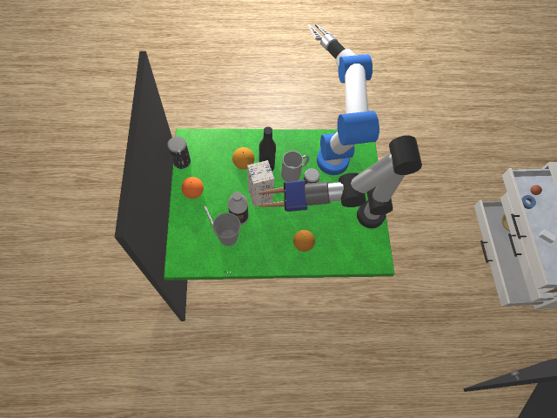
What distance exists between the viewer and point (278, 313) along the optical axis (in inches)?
83.01

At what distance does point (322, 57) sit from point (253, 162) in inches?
57.29

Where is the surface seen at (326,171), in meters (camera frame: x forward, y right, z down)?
(1.651, 0.180, -0.138)

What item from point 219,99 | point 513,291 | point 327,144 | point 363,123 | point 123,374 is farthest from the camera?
point 219,99

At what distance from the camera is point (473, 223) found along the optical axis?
2357 mm

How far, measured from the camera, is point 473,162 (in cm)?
252.0

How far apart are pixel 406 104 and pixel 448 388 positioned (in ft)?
5.230

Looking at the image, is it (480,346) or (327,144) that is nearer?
(327,144)

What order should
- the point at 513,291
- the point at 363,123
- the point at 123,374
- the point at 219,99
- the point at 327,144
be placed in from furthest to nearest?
the point at 219,99
the point at 513,291
the point at 123,374
the point at 327,144
the point at 363,123

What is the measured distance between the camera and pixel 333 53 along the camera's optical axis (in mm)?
1635

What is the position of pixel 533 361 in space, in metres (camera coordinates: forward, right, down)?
(2.066, 1.186, 0.711)

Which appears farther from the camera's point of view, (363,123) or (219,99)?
(219,99)

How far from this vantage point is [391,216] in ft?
7.720

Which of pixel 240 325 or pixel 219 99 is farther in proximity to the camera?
pixel 219 99

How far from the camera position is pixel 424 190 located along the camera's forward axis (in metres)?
2.429

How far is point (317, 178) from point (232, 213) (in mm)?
309

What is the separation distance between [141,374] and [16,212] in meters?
1.065

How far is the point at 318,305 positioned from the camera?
2.135 metres

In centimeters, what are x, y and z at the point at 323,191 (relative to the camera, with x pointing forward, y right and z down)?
(135.1, 13.6, -5.4)

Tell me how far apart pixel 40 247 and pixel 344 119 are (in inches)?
67.12

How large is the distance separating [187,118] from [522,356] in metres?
2.116

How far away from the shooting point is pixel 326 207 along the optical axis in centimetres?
160.7

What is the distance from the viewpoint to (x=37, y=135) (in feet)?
8.103
